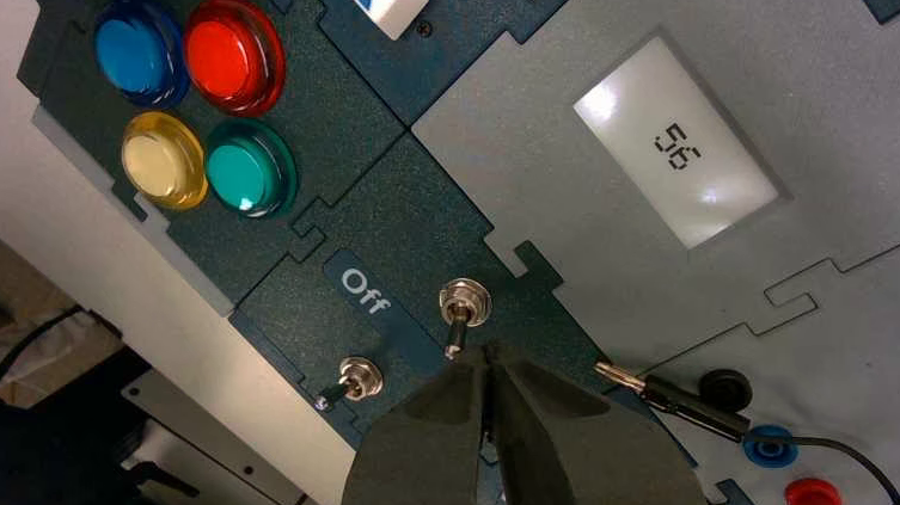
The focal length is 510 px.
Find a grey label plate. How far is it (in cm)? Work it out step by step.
Pixel: (675, 142)
Edges: (614, 69), (733, 223)
Size in the image = √((733 − 614)² + (223 − 69)²) = 195 px
Physical size ≈ 5.2 cm
Depth = focal length × physical size ÷ size in the image = 510 × 5.2 ÷ 195 = 13.6 cm
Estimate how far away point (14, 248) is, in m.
0.354
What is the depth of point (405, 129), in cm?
15.1
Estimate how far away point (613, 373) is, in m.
0.162
